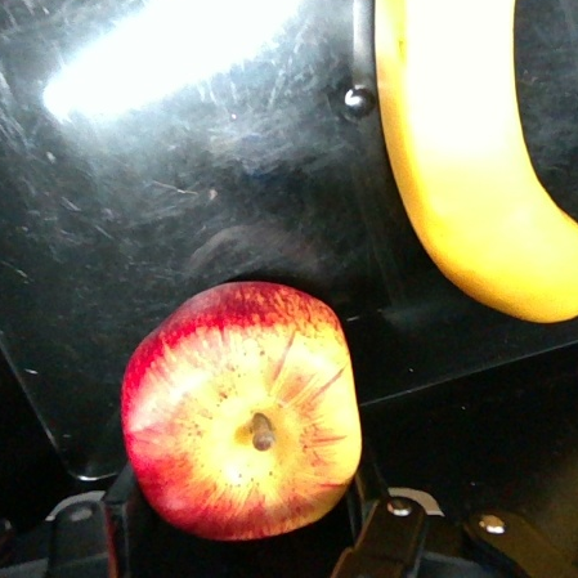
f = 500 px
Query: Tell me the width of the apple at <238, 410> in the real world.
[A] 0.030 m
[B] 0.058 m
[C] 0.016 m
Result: [B] 0.058 m
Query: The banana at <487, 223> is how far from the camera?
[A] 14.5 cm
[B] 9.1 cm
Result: [A] 14.5 cm
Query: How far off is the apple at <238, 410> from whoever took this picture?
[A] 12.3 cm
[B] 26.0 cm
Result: [A] 12.3 cm
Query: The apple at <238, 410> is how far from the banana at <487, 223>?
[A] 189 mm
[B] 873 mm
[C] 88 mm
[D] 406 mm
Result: [C] 88 mm
